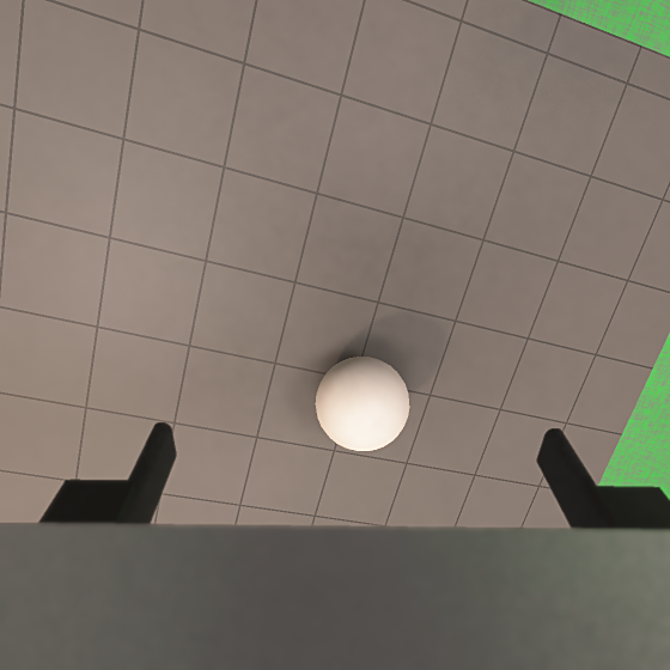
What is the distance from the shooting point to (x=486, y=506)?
0.357m

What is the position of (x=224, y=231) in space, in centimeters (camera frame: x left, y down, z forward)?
(6.4, -6.0, 27.5)

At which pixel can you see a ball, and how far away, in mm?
(363, 403), 258 mm

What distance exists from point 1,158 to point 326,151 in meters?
0.173

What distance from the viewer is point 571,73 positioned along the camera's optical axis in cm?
27.3

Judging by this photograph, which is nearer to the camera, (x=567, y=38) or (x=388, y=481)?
(x=567, y=38)

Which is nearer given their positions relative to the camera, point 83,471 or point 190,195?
point 190,195

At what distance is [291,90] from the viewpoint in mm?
257

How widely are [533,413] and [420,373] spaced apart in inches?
3.61

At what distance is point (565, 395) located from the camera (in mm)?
336

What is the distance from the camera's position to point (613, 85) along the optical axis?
0.278 meters

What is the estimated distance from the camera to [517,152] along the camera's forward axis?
0.926 feet

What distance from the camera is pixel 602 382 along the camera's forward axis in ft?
1.106

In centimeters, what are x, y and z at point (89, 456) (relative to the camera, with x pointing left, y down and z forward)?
(15.9, 7.9, 30.5)

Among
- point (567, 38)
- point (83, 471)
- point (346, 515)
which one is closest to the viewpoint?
point (567, 38)

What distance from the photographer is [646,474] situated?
1.526 metres

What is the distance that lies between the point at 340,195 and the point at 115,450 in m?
0.216

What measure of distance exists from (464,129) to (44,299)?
0.864ft
